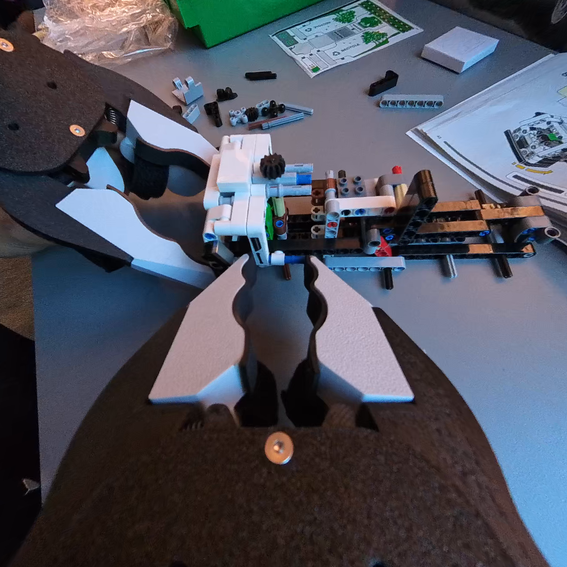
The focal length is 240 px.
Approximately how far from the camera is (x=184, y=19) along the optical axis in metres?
0.28

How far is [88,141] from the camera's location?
0.13 metres

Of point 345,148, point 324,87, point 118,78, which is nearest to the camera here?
point 118,78

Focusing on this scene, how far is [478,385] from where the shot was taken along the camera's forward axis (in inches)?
5.26

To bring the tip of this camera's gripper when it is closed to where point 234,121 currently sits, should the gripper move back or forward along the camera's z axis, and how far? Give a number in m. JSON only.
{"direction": "forward", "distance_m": 0.091}

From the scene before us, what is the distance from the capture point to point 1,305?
1.07m

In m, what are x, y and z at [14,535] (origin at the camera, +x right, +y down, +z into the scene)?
(-0.142, 0.133, 0.126)

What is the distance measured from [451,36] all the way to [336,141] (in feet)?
0.58

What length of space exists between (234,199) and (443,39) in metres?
0.31

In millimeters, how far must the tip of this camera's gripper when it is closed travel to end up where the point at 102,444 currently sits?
118

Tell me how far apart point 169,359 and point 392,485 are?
0.06 m

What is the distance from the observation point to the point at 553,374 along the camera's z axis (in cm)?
13.1

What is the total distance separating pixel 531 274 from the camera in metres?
0.15

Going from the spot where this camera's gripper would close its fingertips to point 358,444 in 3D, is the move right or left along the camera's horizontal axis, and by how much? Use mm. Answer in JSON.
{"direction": "right", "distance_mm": 17}

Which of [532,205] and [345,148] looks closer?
[532,205]

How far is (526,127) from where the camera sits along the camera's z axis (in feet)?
0.65

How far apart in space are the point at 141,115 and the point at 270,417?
0.646 feet

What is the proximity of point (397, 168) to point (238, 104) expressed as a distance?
210mm

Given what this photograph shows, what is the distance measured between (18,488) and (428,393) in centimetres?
22.0

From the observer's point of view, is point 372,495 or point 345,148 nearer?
point 372,495

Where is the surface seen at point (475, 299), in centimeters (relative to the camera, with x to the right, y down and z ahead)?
(12.3, 1.0, 15.2)

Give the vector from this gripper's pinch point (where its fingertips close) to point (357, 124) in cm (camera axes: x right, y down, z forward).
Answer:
(7.1, -13.7, 7.6)

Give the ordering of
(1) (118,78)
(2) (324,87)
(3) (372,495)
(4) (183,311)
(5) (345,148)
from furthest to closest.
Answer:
(2) (324,87), (5) (345,148), (1) (118,78), (4) (183,311), (3) (372,495)

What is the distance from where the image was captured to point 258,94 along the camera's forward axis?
0.27 m

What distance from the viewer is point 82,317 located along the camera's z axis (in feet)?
0.59

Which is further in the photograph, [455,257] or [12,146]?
[455,257]

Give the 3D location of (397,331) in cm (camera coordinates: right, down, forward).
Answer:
(4.0, 1.7, 8.3)
